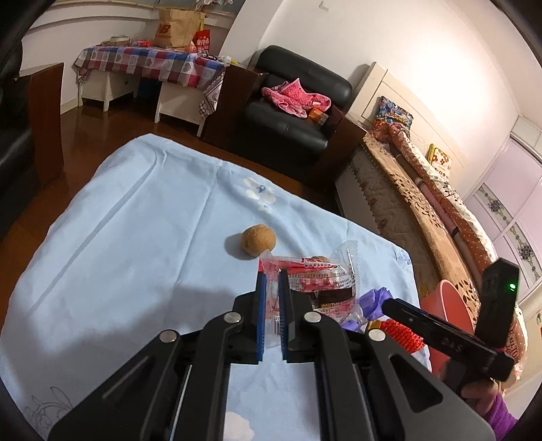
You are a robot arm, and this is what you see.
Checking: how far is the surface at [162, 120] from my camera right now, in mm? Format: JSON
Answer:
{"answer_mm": 1230}
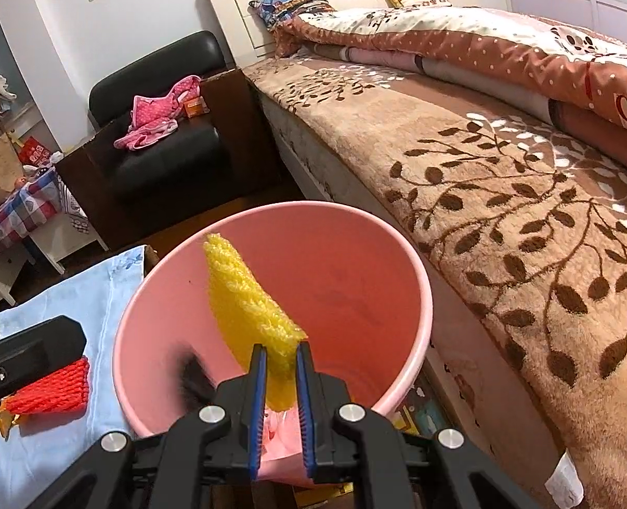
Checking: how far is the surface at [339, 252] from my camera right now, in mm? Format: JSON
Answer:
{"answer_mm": 282}
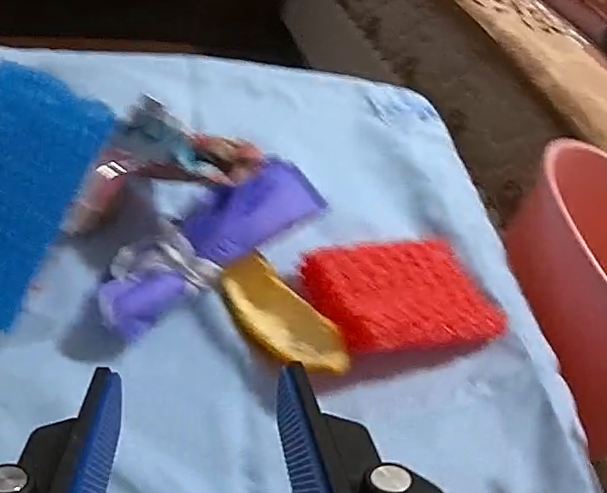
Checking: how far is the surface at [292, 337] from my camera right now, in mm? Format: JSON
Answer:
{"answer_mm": 203}
